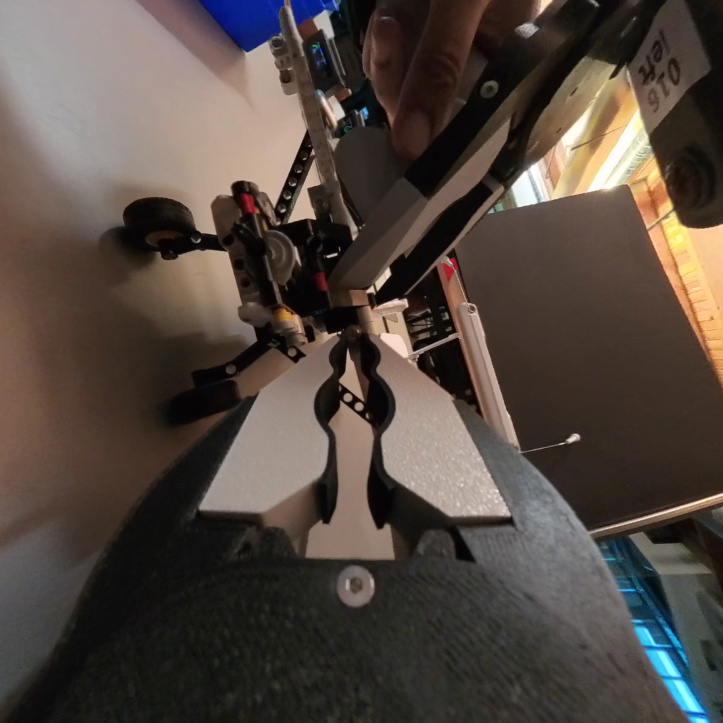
Input: Judging by depth only, is point (x=603, y=351) nearer to the viewer than point (x=721, y=7)?
Output: Nope.
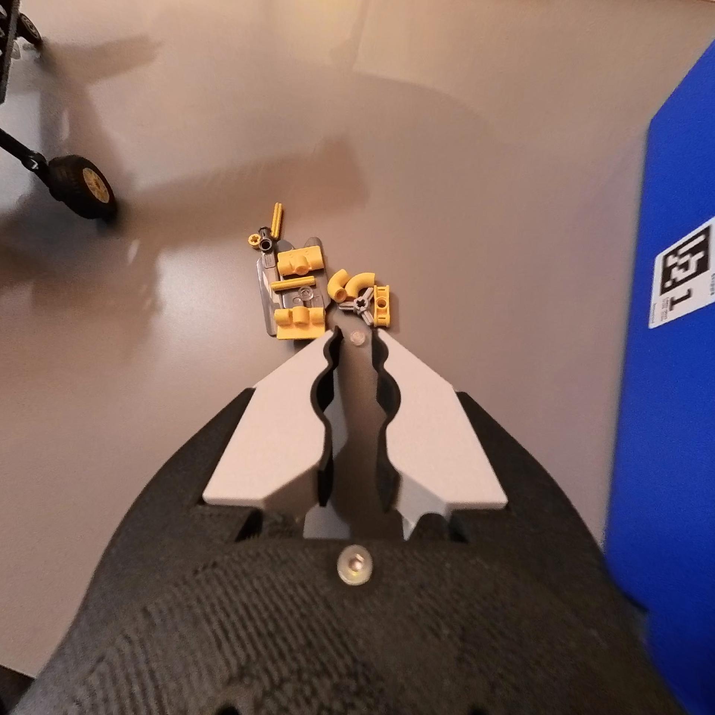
Input: Judging by depth only, is point (x=681, y=608) nearer to the viewer than point (x=91, y=475)?
Output: Yep.
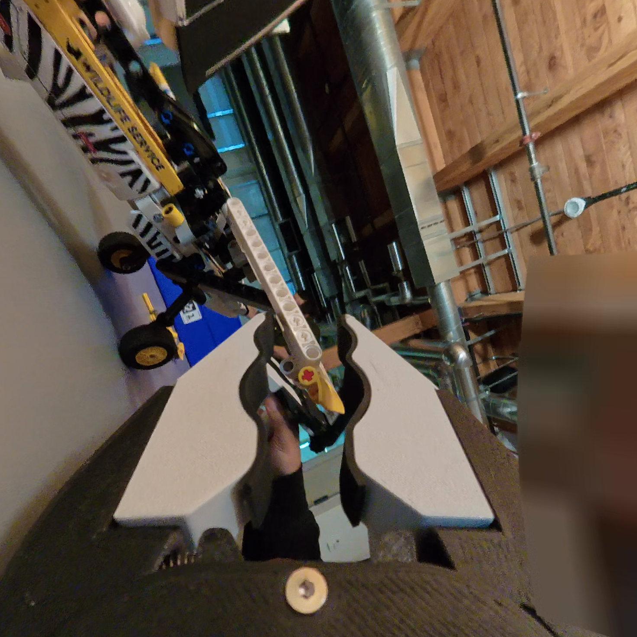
Input: Judging by depth only, is point (x=573, y=55) nearer to the viewer than point (x=582, y=96)?
Output: Nope.
